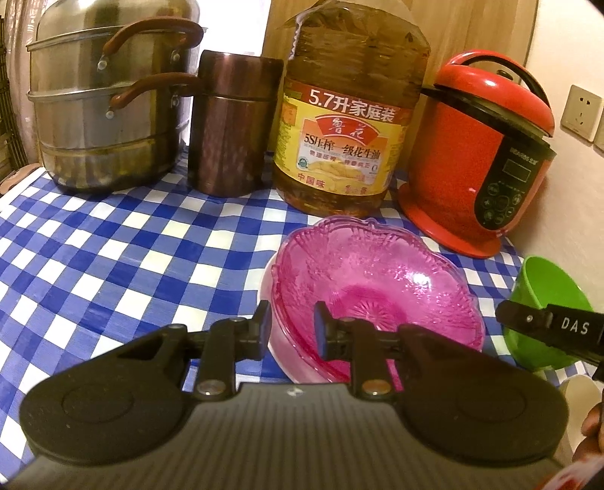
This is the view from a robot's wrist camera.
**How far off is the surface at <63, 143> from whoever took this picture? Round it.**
10 inches

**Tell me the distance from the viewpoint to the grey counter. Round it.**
I can't answer that: there isn't a grey counter in the photo.

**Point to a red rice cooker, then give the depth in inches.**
<483, 158>, 11 inches

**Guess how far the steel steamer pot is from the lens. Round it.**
10 inches

